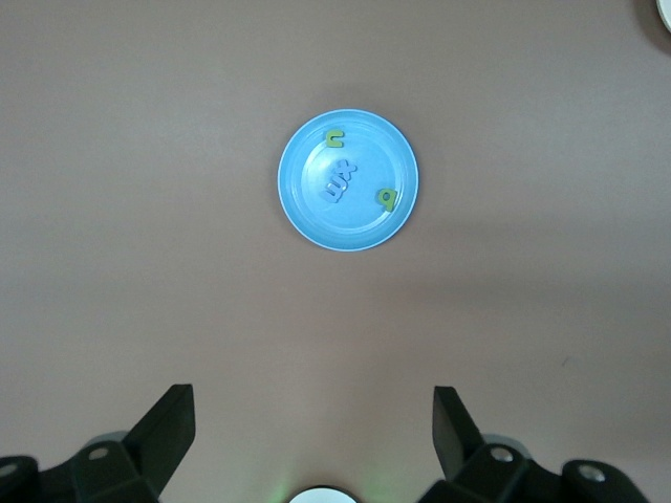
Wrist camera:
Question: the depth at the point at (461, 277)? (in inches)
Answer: Measured from the camera, the point at (461, 277) is 24.5 in away.

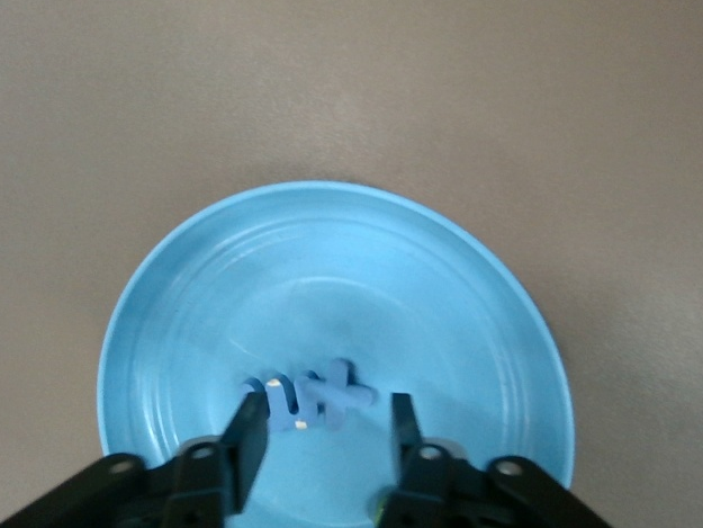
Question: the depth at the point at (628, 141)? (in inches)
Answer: Measured from the camera, the point at (628, 141) is 6.7 in away.

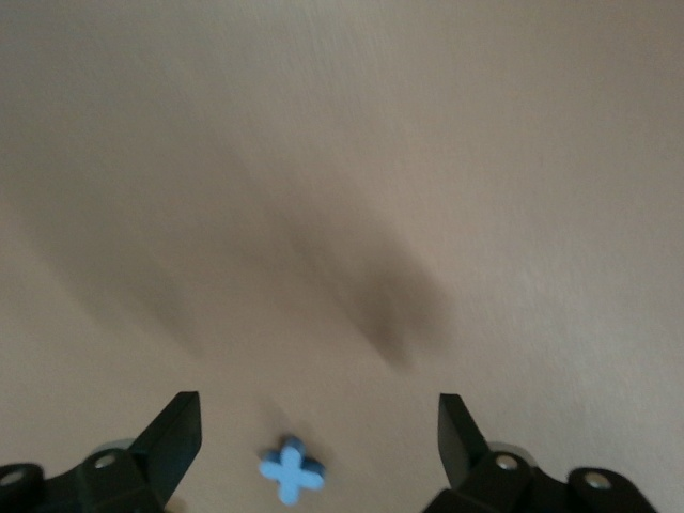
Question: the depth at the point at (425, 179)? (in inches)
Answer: Measured from the camera, the point at (425, 179) is 6.6 in away.

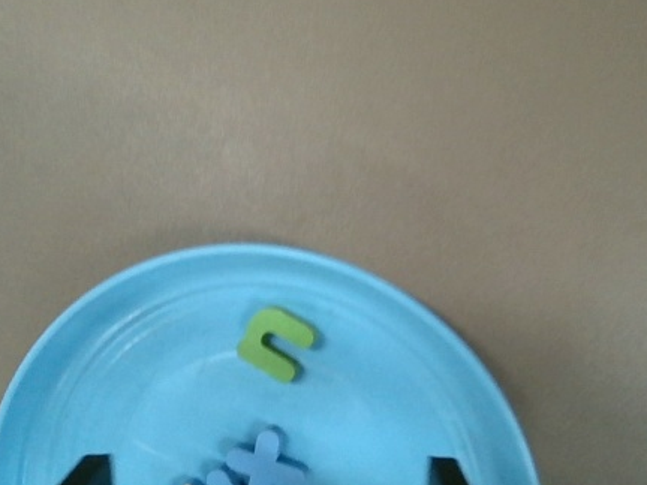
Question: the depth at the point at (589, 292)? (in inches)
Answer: Measured from the camera, the point at (589, 292) is 8.2 in away.

